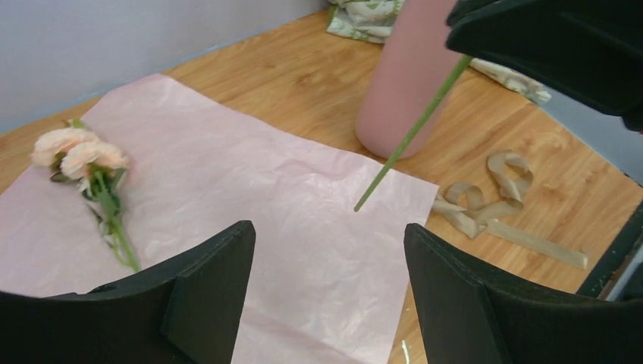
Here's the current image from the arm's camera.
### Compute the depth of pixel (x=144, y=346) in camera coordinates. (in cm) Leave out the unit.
6.3

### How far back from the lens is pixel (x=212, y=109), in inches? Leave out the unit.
21.5

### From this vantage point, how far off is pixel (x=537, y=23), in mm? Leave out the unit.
118

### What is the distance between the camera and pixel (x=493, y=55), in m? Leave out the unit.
0.131

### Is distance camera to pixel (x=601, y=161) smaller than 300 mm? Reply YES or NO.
NO

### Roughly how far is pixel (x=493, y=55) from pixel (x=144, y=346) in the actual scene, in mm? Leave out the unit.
149

